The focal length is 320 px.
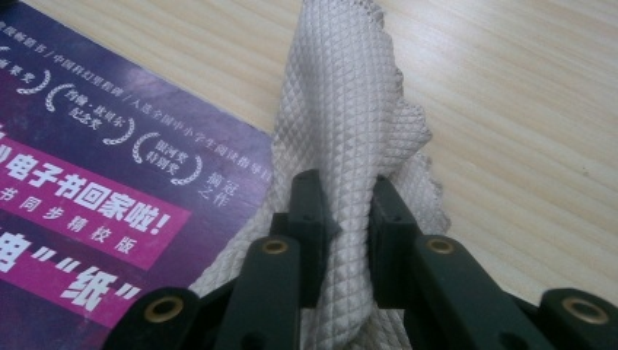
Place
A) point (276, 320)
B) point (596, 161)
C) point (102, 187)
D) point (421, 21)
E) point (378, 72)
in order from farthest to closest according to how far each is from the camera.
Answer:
point (421, 21), point (596, 161), point (102, 187), point (378, 72), point (276, 320)

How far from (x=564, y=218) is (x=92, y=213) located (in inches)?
7.23

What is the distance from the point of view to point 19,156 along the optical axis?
11.9 centimetres

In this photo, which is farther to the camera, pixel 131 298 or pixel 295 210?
pixel 131 298

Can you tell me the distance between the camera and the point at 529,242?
0.411 feet

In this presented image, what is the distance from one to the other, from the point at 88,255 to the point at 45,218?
0.02 meters

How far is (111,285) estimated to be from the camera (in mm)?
102

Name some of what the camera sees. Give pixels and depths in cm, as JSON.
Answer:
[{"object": "white waffle-textured cloth", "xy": [350, 146], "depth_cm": 8.6}]

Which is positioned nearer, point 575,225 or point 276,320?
point 276,320

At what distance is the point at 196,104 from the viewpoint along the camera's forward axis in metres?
0.13

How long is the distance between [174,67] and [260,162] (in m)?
0.08

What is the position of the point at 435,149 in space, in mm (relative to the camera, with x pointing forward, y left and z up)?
(141, -56, 11)

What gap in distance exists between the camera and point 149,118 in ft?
0.42

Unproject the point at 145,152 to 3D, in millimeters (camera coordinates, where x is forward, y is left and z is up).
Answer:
(122, 63, 9)

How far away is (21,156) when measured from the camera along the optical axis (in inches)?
4.67

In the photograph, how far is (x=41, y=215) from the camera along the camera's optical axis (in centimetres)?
11.0

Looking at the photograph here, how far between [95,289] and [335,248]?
0.08 meters

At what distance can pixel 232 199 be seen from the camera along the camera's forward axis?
0.382 ft
